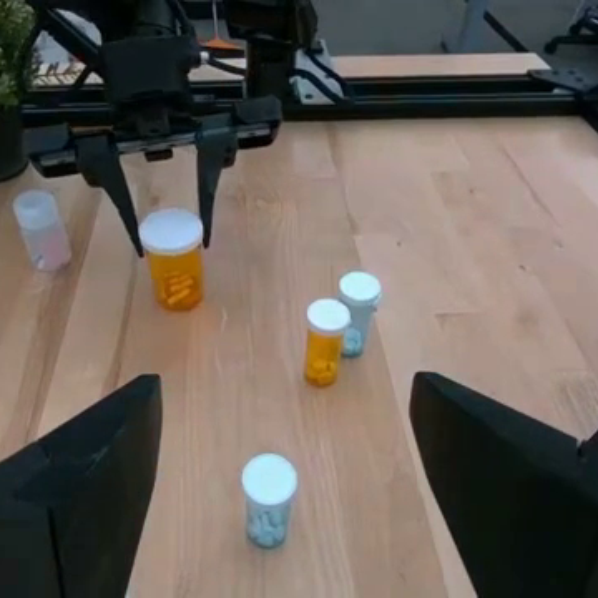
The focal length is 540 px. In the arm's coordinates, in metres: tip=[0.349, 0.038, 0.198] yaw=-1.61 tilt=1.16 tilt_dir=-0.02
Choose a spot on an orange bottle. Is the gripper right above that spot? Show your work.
Orange bottle: pixel (326, 339)
Going straight down, the gripper lands: below the picture
Gap right in the picture: about 0.039 m
Gap up in the picture: about 0.155 m
Picture right, in the arm's axes = (cos(yaw), sin(yaw)) = (cos(-1.61), sin(-1.61)) = (-0.039, -0.999)
Picture up, in the arm's axes = (-sin(yaw), cos(yaw)) = (0.999, -0.039)
Move = gap right * picture right + gap up * picture up = 0.039 * (-0.039, -0.999) + 0.155 * (0.999, -0.039) = (0.153, -0.045) m
New position = tip + move = (0.349, 0.038) + (0.153, -0.045) = (0.502, -0.007) m
Distance to move = sqrt(0.153^2 + (-0.045)^2) = 0.159 m
Lined up (within 0.02 m)? 0.159 >= 0.02, so no
